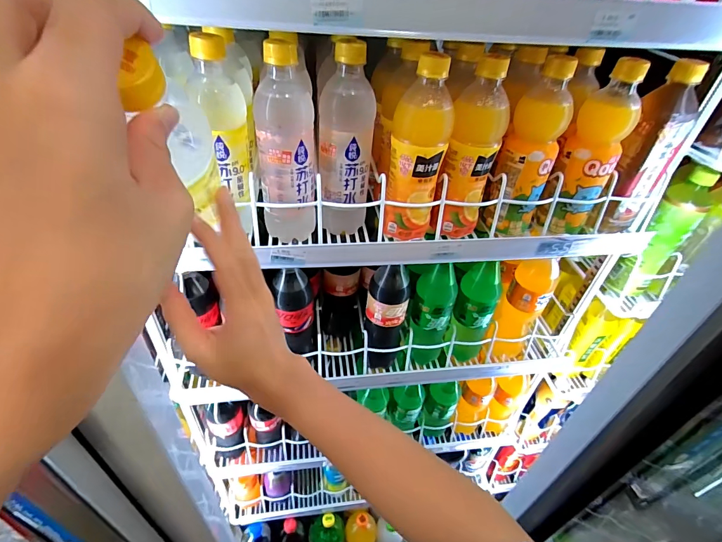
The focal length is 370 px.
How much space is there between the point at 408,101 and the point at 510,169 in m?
0.16

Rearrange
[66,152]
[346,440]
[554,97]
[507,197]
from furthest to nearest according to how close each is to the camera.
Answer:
[507,197], [554,97], [346,440], [66,152]

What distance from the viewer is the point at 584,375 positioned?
32.24 inches

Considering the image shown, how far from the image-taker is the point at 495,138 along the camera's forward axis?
40.8 cm

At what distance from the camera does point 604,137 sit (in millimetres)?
427

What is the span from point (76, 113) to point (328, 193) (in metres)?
0.34

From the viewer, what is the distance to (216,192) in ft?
0.88

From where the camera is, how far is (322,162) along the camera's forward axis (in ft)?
1.39

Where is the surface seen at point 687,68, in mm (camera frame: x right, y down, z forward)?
(346, -215, 394)

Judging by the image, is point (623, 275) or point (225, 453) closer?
point (623, 275)

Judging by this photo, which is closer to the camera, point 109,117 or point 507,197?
point 109,117

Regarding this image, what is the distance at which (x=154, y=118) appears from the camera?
167 mm

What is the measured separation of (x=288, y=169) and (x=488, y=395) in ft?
2.02

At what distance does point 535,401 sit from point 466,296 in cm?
46.8

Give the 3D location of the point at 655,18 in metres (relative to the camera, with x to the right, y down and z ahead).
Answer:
(0.255, -0.219, 0.322)

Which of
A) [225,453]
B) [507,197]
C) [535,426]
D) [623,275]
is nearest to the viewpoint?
[507,197]

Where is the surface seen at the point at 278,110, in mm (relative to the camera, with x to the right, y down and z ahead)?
(-81, -159, 366)

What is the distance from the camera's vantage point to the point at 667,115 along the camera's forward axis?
40.8cm

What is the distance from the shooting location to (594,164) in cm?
43.4

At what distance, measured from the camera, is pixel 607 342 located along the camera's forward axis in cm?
76.0

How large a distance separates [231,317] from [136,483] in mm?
337

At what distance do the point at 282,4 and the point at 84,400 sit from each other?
0.29 m

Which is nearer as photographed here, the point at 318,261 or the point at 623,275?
the point at 318,261
